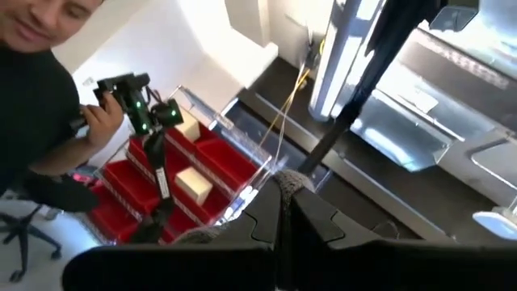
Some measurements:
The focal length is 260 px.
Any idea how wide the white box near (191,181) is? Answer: Roughly 23.8 centimetres
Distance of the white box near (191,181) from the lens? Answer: Roughly 253.8 centimetres
